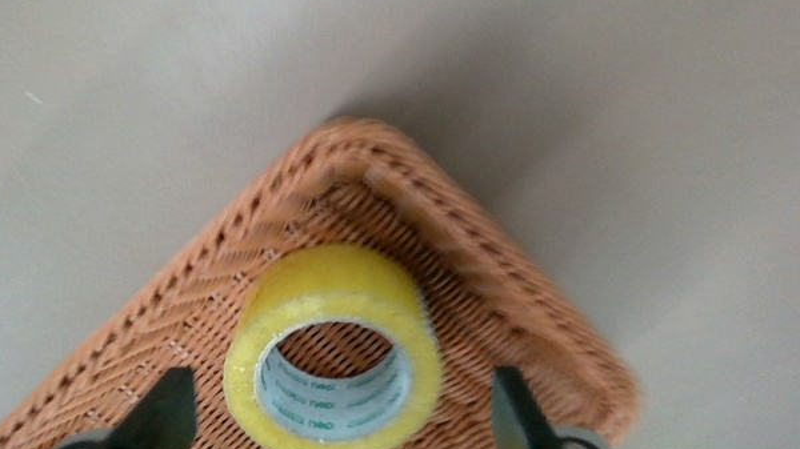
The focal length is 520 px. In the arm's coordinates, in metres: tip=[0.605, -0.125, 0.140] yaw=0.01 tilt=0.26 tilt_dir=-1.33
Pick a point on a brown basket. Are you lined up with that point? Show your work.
Brown basket: pixel (354, 184)
Spot straight below the gripper: (343, 223)
Error right in the picture ~ 0.006 m
Error up in the picture ~ 0.022 m
Picture right, in the arm's axes = (cos(yaw), sin(yaw)) = (cos(0.01), sin(0.01)) = (1.000, 0.010)
Picture up, in the arm's axes = (-sin(yaw), cos(yaw)) = (-0.010, 1.000)
Move = error right * picture right + error up * picture up = 0.006 * (1.000, 0.010) + 0.022 * (-0.010, 1.000) = (0.006, 0.022) m
New position = tip + move = (0.605, -0.125) + (0.006, 0.022) = (0.611, -0.103) m
Distance to move = sqrt(0.006**2 + 0.022**2) = 0.023 m
Lined up (within 0.02 m)? 0.023 >= 0.02, so no
